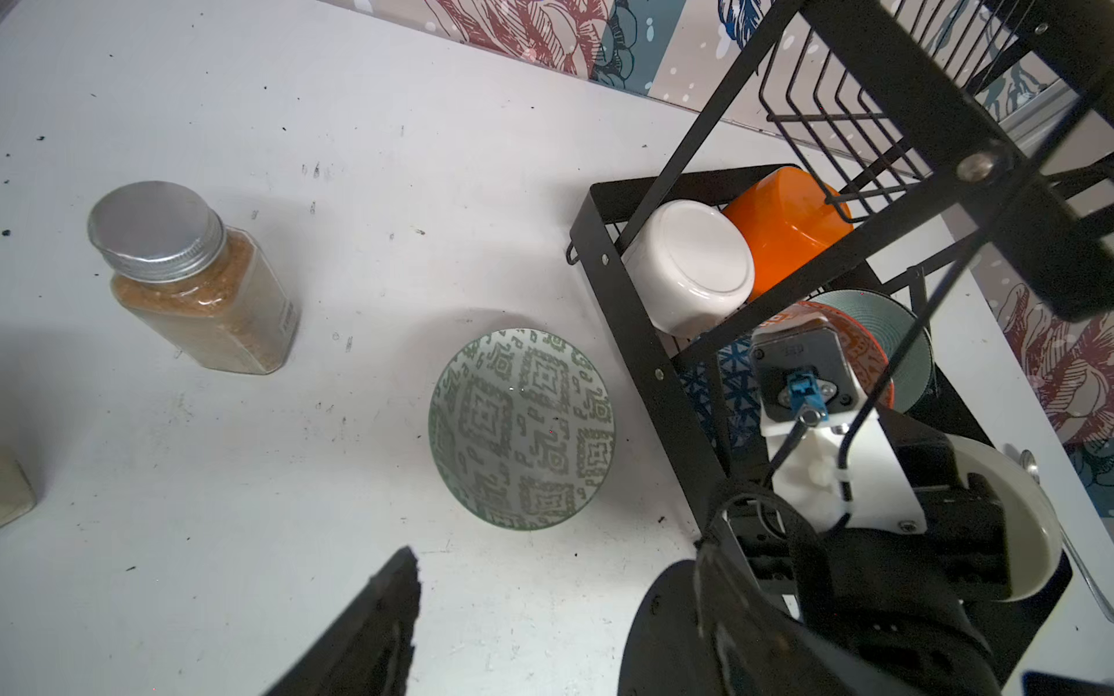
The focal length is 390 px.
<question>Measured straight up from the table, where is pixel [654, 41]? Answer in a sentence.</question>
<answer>It's 41 mm up.</answer>
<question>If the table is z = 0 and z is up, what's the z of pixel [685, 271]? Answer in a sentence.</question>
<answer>Its height is 76 mm.</answer>
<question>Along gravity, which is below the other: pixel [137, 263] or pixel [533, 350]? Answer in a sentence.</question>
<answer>Pixel [533, 350] is lower.</answer>
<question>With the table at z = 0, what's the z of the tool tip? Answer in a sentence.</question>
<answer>The drop is 188 mm.</answer>
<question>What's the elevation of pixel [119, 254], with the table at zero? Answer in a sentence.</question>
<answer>Its height is 115 mm.</answer>
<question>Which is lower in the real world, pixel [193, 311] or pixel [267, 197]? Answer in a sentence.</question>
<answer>It's pixel [267, 197].</answer>
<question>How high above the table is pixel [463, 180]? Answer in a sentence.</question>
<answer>Its height is 0 mm.</answer>
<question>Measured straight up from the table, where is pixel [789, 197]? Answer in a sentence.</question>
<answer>It's 101 mm up.</answer>
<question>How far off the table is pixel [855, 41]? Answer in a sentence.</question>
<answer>It's 238 mm up.</answer>
